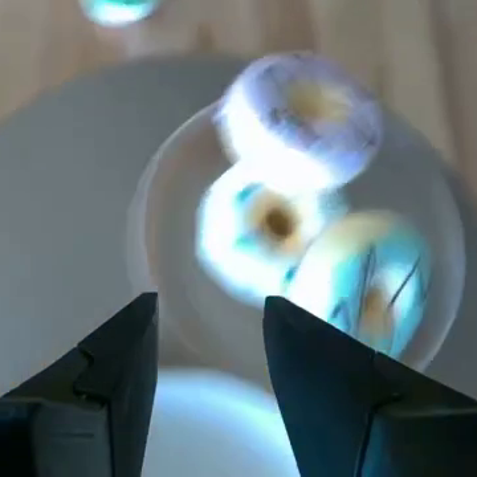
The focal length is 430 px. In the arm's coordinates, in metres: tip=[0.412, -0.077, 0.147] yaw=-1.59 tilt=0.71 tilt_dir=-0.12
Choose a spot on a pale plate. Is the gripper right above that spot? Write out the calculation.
Pale plate: at (210, 322)
Where the gripper would land: (181, 362)
Error right in the image ≈ 0.017 m
Error up in the image ≈ 0.022 m
Image right, in the arm's axes = (cos(yaw), sin(yaw)) = (cos(-1.59), sin(-1.59)) = (-0.019, -1.000)
Image up, in the arm's axes = (-sin(yaw), cos(yaw)) = (1.000, -0.019)
Move = error right · image right + error up · image up = 0.017 · (-0.019, -1.000) + 0.022 · (1.000, -0.019) = (0.022, -0.017) m
Goal = tip + move = (0.412, -0.077) + (0.022, -0.017) = (0.434, -0.094) m
Distance to move = √(0.022² + (-0.017)²) = 0.028 m
Lined up (within 0.02 m)? 0.028 ≥ 0.02, so no
